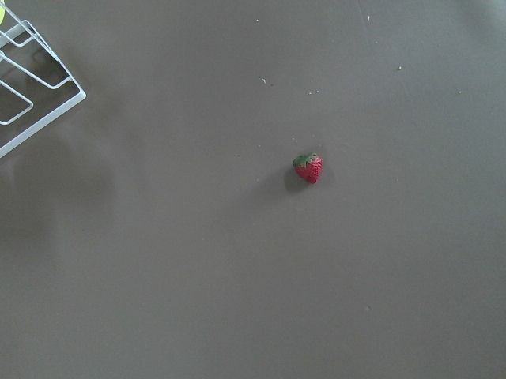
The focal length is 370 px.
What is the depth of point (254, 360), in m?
0.408
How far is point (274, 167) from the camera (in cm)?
44.7
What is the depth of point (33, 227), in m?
0.433
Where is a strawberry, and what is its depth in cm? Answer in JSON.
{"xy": [308, 165], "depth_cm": 41.9}
